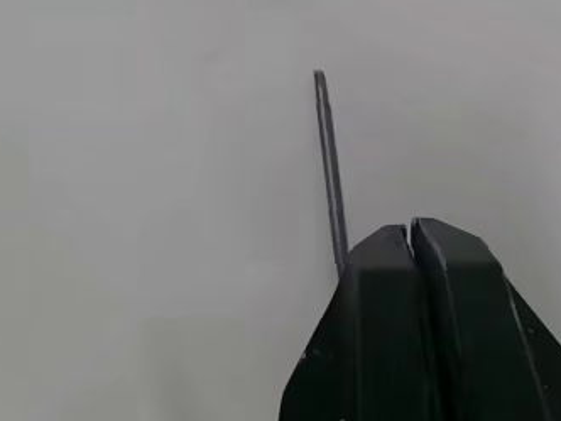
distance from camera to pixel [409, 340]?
It's roughly 67 mm from the lens.

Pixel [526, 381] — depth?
The camera is 62 mm from pixel [526, 381].

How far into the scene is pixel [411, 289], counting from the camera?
The camera is 73 mm from pixel [411, 289].

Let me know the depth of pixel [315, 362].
Depth: 67 mm.

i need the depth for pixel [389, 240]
Roughly 86 mm from the viewpoint.

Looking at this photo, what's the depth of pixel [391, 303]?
71 mm or so.

